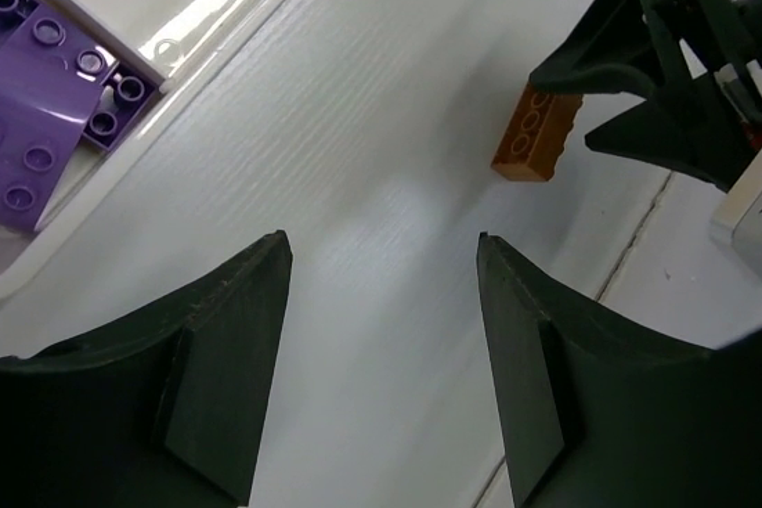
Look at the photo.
The horizontal direction the brown lego seen at (540, 130) must move in the image to reach the purple legos is left.
the brown lego seen at (540, 130) is the destination; in depth from the camera, the purple legos goes farther
